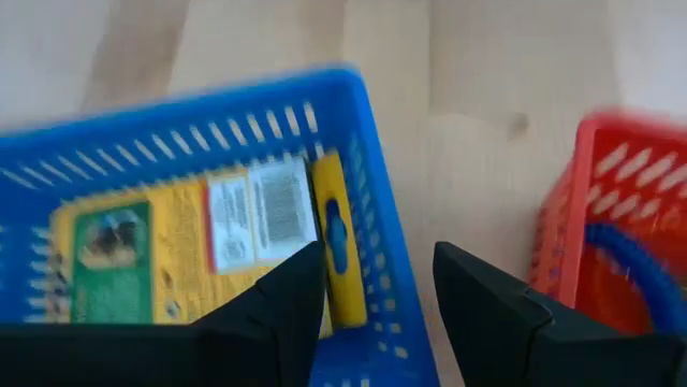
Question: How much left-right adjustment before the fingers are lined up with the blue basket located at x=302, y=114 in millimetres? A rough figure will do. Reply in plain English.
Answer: The left-right offset of the blue basket located at x=302, y=114 with respect to the end effector is 26 mm left.

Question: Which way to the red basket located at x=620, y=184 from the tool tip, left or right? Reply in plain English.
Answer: From the hand's current position, the red basket located at x=620, y=184 is to the right.

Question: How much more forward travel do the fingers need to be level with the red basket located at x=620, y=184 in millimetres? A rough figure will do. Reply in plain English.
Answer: The gripper's remaining advance to be level with the red basket located at x=620, y=184 is 21 mm.

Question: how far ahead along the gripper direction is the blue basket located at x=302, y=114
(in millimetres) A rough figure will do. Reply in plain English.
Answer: For the fingertips to be even with the blue basket located at x=302, y=114, the arm must advance 31 mm.

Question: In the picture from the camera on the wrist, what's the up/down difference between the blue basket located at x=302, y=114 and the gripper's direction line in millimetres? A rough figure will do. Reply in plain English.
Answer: In the wrist view, the vertical jog that puts the tool tip in line with the blue basket located at x=302, y=114 is 41 mm up.

